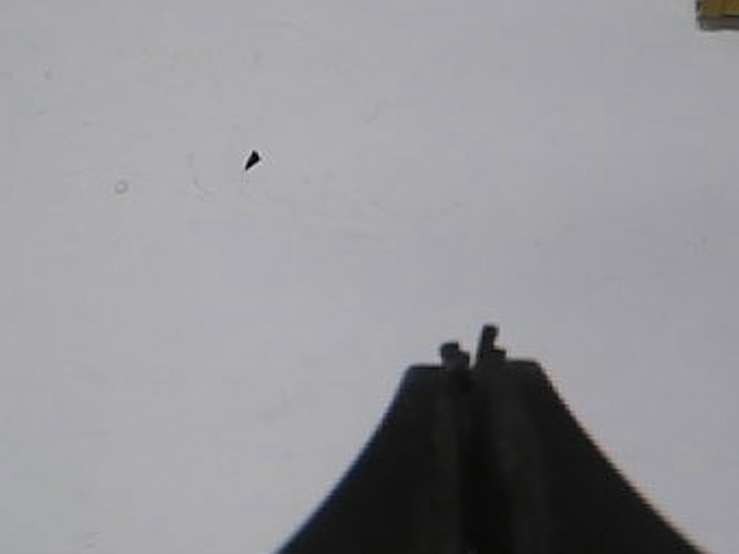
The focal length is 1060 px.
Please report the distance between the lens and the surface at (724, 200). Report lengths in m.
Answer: approx. 0.407 metres
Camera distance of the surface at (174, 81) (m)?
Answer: approx. 0.463 metres
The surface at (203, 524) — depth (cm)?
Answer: approx. 35.3 centimetres
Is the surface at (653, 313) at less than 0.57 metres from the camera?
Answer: yes
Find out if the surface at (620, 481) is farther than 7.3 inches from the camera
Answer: no
